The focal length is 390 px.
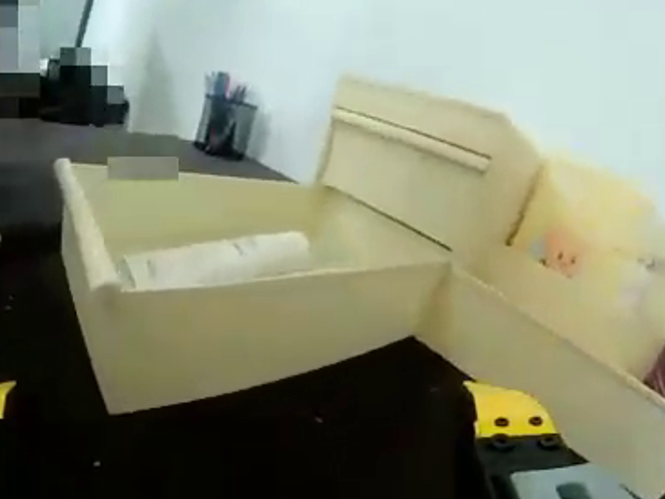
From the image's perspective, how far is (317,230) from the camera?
30.1 centimetres

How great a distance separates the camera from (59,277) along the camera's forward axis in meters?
0.163

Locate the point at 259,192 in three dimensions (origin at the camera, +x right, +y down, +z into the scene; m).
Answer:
(-0.049, -0.039, 0.258)

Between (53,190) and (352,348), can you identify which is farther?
(53,190)

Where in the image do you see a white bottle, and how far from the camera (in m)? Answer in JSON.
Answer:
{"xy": [214, 263], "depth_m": 0.210}

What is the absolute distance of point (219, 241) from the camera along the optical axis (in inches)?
9.66

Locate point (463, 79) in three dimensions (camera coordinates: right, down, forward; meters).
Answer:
(0.168, -0.197, 0.416)

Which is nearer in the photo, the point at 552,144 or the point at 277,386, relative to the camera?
the point at 277,386

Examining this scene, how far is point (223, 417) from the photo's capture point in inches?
5.17

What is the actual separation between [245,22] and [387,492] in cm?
80.5

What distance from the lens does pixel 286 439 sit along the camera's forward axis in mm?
133

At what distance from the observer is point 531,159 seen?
0.896ft

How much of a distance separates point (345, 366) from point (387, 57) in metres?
0.439

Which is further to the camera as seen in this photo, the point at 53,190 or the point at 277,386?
the point at 53,190

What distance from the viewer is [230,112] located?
0.597m

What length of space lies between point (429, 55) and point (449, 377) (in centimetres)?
39.6

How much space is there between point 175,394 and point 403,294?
4.95 inches

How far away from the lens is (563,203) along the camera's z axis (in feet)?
0.916
